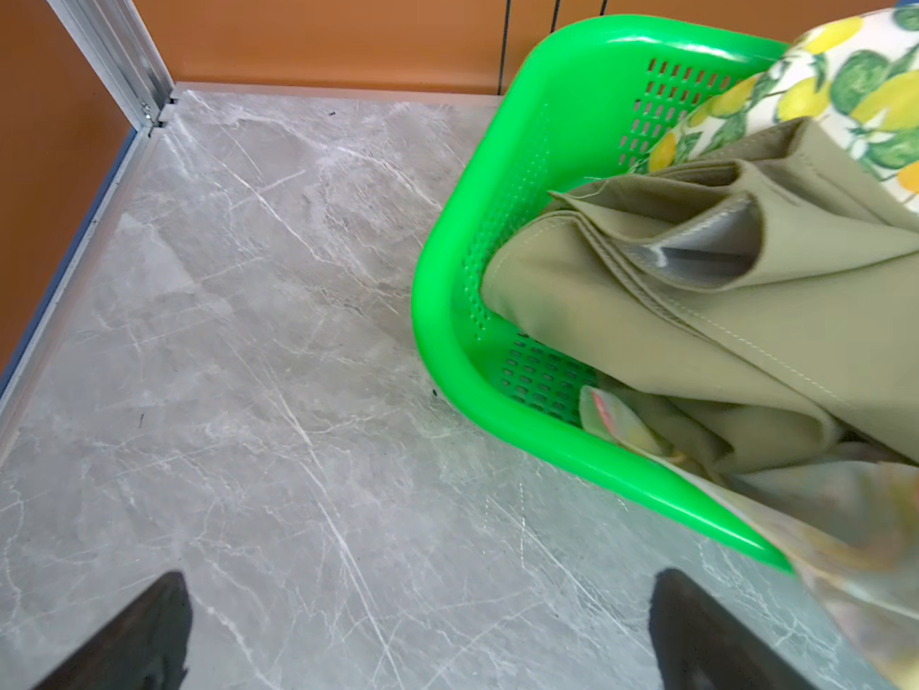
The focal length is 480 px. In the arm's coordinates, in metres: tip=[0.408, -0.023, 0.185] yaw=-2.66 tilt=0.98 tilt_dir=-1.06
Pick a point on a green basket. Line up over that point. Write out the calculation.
Green basket: at (612, 77)
Going straight down, the gripper lands at: (432, 611)
Error right in the image ≈ 0.117 m
Error up in the image ≈ 0.267 m
Image right, in the arm's axes = (cos(yaw), sin(yaw)) = (cos(-2.66), sin(-2.66)) = (-0.886, -0.463)
Image up, in the arm's axes = (-sin(yaw), cos(yaw)) = (0.463, -0.886)
Move = error right · image right + error up · image up = 0.117 · (-0.886, -0.463) + 0.267 · (0.463, -0.886) = (0.020, -0.291) m
New position = tip + move = (0.408, -0.023) + (0.020, -0.291) = (0.428, -0.314) m
Distance to move = √(0.020² + (-0.291)²) = 0.292 m
Lined up before moving (within 0.02 m)? 0.292 ≥ 0.02, so no
